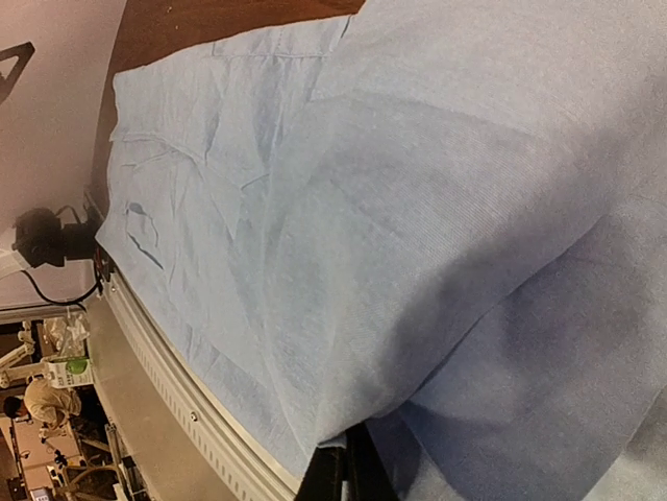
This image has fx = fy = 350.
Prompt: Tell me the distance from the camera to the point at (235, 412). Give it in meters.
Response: 0.236 meters.

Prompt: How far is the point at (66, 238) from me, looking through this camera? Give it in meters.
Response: 0.459 meters.

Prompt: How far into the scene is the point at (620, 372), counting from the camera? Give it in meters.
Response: 0.090 meters.

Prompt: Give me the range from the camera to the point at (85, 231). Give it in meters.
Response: 0.494 meters.

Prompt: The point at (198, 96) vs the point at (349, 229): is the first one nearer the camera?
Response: No.

